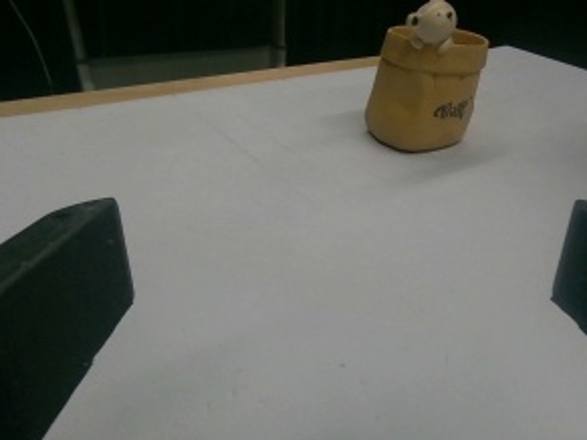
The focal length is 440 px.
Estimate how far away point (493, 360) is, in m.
0.181
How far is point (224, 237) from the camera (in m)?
0.235
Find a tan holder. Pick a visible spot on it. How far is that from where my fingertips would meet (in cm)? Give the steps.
Where the fingertips would meet: at (340, 223), depth ≈ 10.8 cm
Tan holder: at (426, 79), depth ≈ 30.6 cm
Ahead = object depth - fingertip depth = 30.6 - 10.8 = 19.8 cm
Right of the fingertips ≈ 6.9 cm
Down from the fingertips ≈ -11.0 cm
Total distance = √(ahead² + right² + down²) = √(19.8² + 6.9² + (-11.0)²) = 23.7 cm
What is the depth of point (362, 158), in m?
0.324
